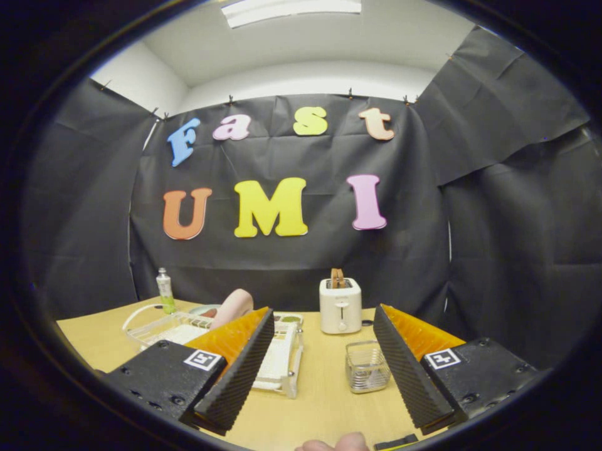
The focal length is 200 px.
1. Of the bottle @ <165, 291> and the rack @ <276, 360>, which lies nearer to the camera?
The closer one is the rack.
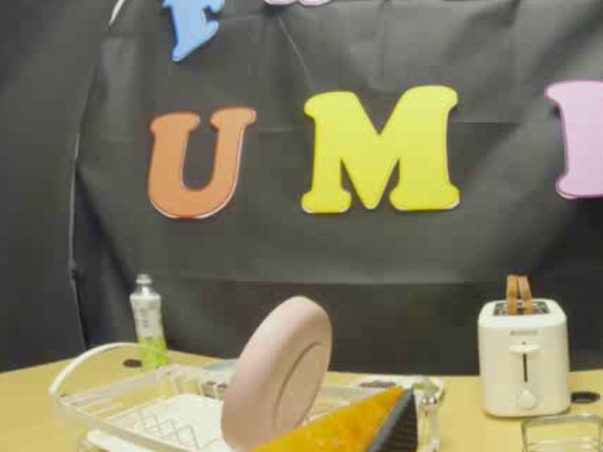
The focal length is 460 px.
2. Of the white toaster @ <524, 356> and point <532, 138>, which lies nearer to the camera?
The closer one is the white toaster @ <524, 356>.
